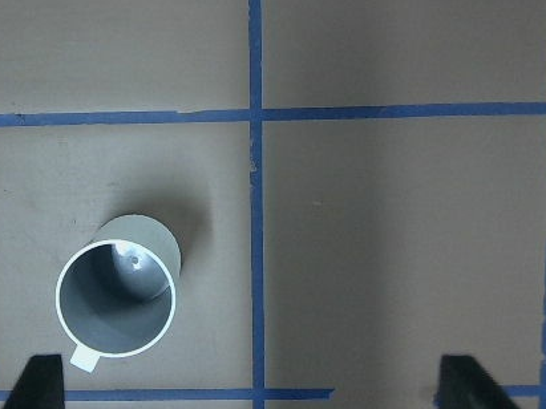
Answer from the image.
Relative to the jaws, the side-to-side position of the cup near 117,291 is 81mm to the left.
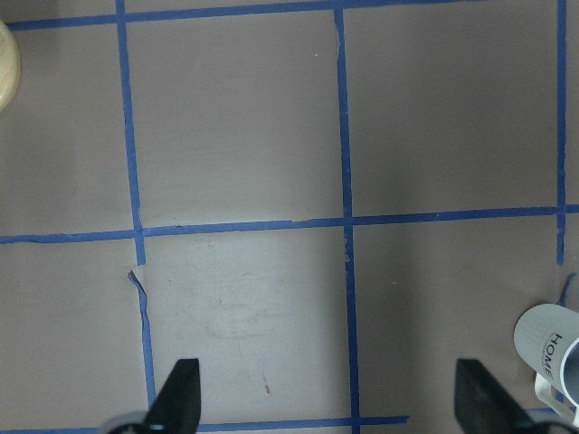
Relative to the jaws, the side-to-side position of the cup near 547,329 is 255mm to the right.
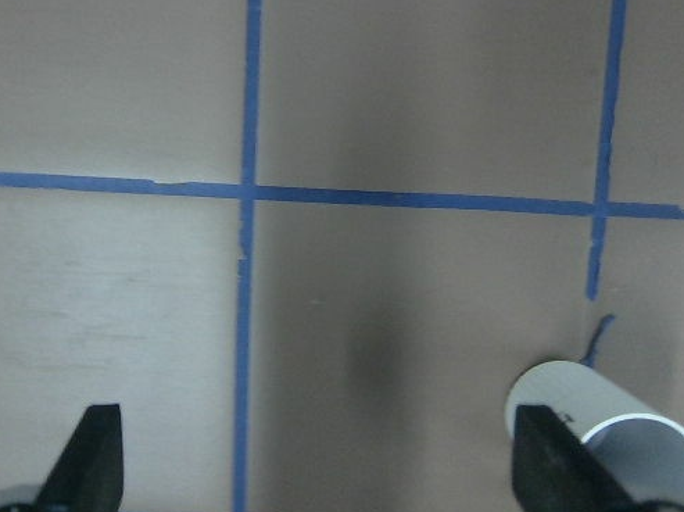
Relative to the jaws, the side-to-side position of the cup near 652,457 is 244mm to the right.
